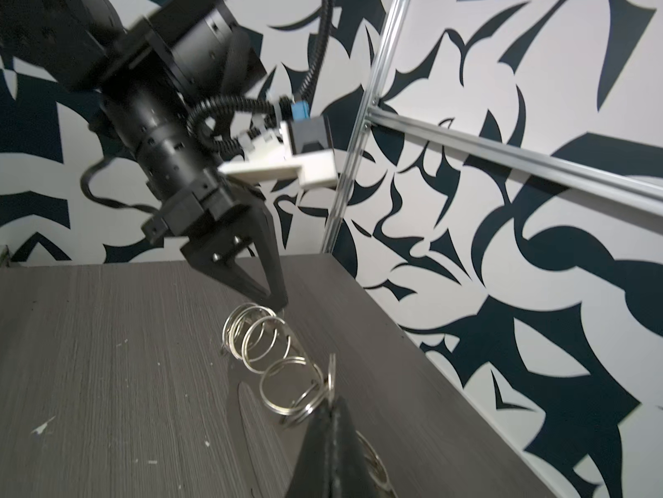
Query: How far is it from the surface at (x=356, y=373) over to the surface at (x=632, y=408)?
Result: 39.3 centimeters
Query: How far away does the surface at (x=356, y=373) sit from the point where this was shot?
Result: 50.7 centimeters
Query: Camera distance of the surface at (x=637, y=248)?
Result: 38.1 centimeters
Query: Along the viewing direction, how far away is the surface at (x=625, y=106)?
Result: 38.6 centimeters
